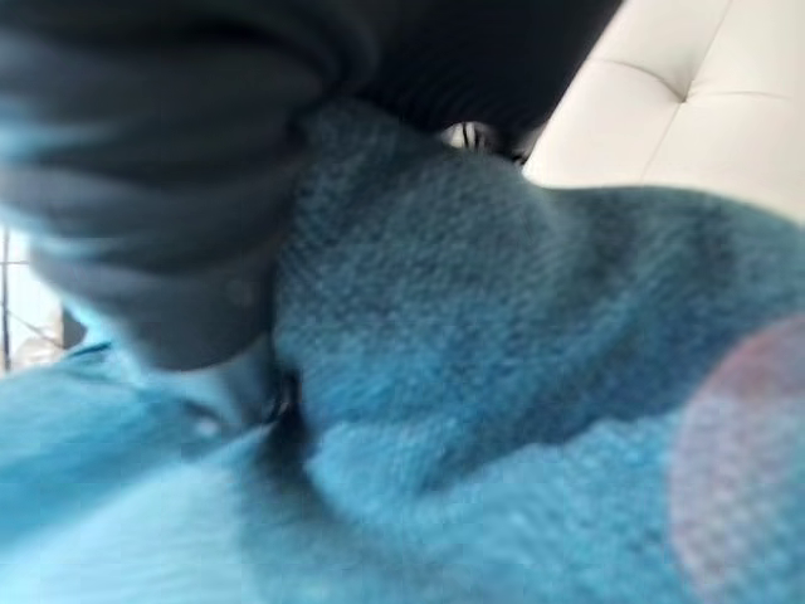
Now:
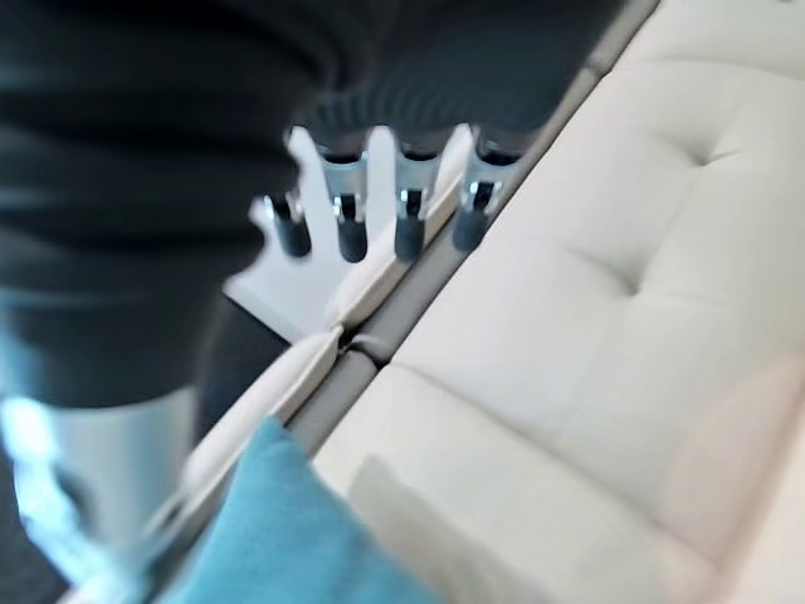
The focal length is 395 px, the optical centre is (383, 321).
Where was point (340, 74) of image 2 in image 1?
on the gripper
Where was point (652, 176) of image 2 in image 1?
out of view
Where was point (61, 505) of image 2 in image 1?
moved
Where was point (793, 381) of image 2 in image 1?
out of view
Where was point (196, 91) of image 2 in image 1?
on the gripper
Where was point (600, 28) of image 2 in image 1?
on the gripper
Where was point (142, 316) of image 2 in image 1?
on the gripper
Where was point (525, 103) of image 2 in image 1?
on the gripper
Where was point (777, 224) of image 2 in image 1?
out of view
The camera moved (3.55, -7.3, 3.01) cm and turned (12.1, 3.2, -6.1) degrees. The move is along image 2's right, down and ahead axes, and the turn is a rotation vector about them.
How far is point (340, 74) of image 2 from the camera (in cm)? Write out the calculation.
Same point in image 1: it moves with the camera, so can't triangulate
Estimated depth ≈ 6.0 cm
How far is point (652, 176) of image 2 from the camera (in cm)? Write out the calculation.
Same point in image 1: out of view, so can't triangulate
Estimated depth ≈ 48.6 cm
